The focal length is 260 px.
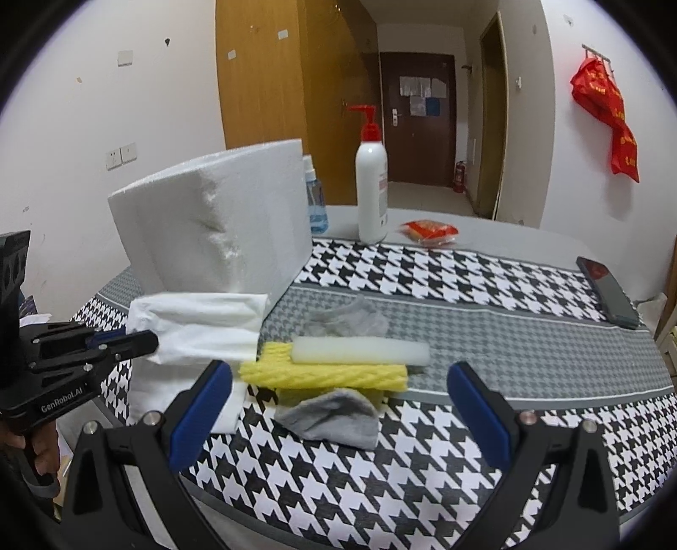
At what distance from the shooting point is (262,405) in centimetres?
17.8

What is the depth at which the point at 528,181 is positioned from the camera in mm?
1101

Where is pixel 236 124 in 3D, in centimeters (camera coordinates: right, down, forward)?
(-62.7, -100.5, 127.2)

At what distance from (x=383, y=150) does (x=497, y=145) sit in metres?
2.54

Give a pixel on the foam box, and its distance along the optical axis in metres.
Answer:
(220, 224), 0.174 metres

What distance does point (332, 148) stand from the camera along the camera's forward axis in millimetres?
1590

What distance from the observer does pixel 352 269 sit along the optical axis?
0.32 meters

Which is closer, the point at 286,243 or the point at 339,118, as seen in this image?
the point at 286,243

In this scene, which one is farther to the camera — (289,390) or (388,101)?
(388,101)

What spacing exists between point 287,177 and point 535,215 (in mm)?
1369

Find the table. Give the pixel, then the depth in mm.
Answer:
(487, 339), 211 mm

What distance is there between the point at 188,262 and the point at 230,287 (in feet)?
0.15

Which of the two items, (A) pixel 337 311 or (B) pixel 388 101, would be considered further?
(B) pixel 388 101

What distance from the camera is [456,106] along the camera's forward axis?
260.2 cm

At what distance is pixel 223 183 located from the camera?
16.6 cm

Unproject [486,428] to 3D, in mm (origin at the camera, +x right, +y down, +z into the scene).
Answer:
(50, 47, 68)

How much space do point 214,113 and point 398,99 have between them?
8.965 ft

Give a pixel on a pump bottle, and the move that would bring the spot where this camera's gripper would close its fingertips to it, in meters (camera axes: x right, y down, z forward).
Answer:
(371, 186), offset (0.042, -0.170, 0.192)

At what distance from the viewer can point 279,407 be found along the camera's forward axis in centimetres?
17.4

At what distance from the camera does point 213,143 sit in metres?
1.27

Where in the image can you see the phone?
[609, 292]
